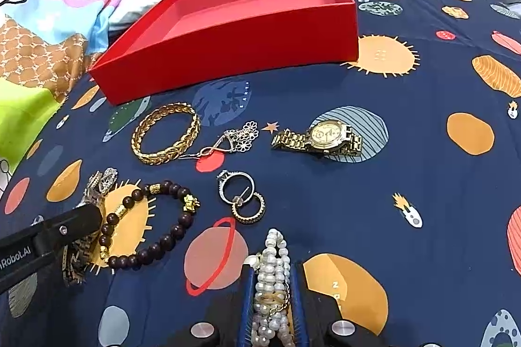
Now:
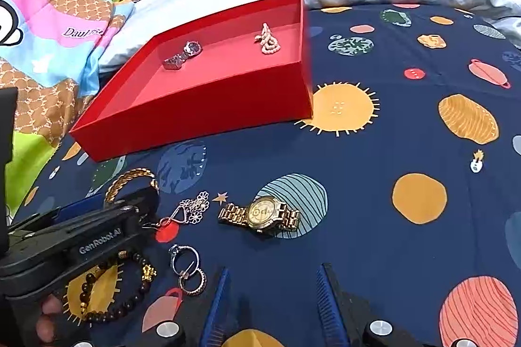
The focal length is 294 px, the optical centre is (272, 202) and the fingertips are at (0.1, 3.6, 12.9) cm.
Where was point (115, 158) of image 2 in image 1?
[137, 100]
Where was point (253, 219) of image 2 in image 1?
[317, 140]
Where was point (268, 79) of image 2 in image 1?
[317, 17]
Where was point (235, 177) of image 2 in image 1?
[284, 109]
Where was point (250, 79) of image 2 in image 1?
[297, 16]
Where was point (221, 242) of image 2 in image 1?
[277, 168]
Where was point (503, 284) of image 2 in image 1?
out of view
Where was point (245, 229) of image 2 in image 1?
[305, 154]
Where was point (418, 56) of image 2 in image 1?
[445, 22]
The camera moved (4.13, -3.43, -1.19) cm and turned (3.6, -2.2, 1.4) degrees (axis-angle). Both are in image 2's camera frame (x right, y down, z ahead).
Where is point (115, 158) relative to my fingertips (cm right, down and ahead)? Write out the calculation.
Match in image 1: (137, 100)
Lens distortion: too large to triangulate
Estimated depth ≈ 27.5 cm
Right of the camera ≈ -16.6 cm
Down from the camera ≈ -4.6 cm
From the fingertips = (right, down, depth) − fingertips = (-16.6, -4.6, 27.5) − (0.1, 3.6, 12.9) = (-16.7, -8.2, 14.6) cm
Is that point where the fingertips would close? no
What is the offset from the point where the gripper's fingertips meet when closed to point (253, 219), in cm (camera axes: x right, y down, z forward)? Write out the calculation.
Match in image 1: (317, 140)
Lens distortion: small
Corrected for the turn = (317, 140) rotated by (-3.6, 2.2, -1.4) degrees = (327, 158)
Shift in x = 327 − 253 = 74 px
Pixels from centre = 327 − 272 = 55 px
Depth = (focal length × move right − pixels from centre × move ahead) / shift = (294 × 4.13 − 55 × (-1.19)) / 74 = (1214.22 − (-65.45)) / 74 = 1279.67 / 74 = 17.3 cm
Right of the camera = (x − centre x) × depth / focal length = (253 − 272) × 17.3 / 294 = -1.1 cm
Down from the camera = (y − centre y) × depth / focal length = (219 − 202) × 17.3 / 294 = 1.0 cm
From the fingertips = (right, down, depth) − fingertips = (-1.1, 1.0, 17.3) − (0.1, 3.6, 12.9) = (-1.2, -2.6, 4.4) cm
Is that point where the fingertips would close? no
